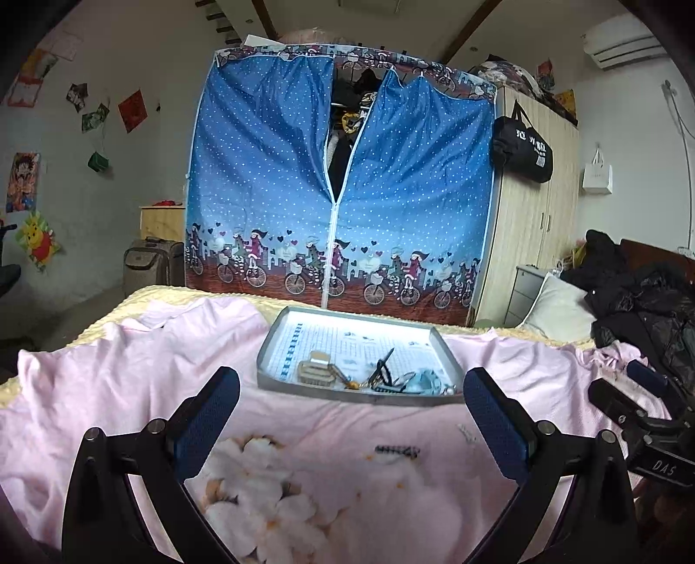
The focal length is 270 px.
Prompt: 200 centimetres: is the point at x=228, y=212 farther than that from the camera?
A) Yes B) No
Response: B

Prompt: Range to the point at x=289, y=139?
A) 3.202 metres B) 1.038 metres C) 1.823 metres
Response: B

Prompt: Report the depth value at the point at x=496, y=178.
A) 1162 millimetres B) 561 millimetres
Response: A

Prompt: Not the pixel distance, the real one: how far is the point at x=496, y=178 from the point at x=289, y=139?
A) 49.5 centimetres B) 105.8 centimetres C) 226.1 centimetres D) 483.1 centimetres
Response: B

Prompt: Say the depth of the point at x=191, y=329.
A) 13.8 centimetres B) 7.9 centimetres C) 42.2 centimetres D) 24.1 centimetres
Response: C

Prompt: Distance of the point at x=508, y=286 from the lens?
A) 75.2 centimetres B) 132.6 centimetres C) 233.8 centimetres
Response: B

